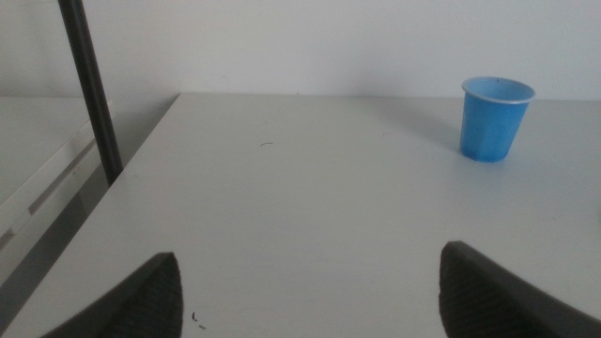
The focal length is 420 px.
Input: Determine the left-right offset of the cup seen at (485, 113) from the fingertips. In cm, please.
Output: 18.5 cm right
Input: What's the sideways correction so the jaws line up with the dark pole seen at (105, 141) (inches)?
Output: 8.1 in left
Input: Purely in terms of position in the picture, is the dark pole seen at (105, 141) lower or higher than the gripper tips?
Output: higher
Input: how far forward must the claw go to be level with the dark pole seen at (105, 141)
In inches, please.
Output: 12.8 in
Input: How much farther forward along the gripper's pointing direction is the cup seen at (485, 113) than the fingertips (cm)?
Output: 32.4 cm
